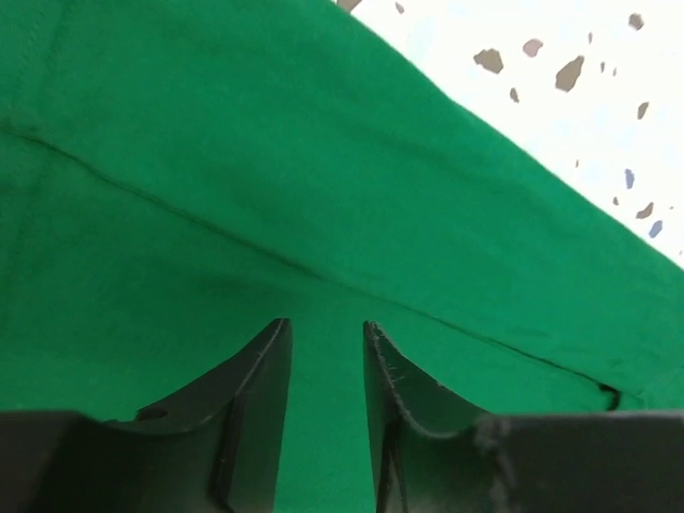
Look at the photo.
Q1. By how much does the camera's distance to point column 539, row 51 exceed its distance to point column 15, row 299? I need it in centimetres. A rough figure will do.
A1. 8 cm.

Q2. By how much does the camera's distance to point column 308, row 50 exceed its distance to point column 252, row 391? I need it in centimetres. A rough figure will do.
A2. 8 cm.

Q3. By how much does the camera's distance to point column 322, row 413 exceed its distance to point column 123, row 193? I need it in centimetres. A rough figure will do.
A3. 6 cm.

Q4. Compute the norm of the vector from point column 539, row 51 to point column 123, row 193. I need it in centimetres. A rough figure will do.
A4. 21 cm.

Q5. So how far away from us is point column 40, row 121 in this picture? I need it in centimetres. A rough figure will do.
A5. 13 cm.

Q6. Roughly how far is point column 308, row 50 from point column 252, row 391 in the actual scene? I need it in centimetres. A rough figure will do.
A6. 13 cm.

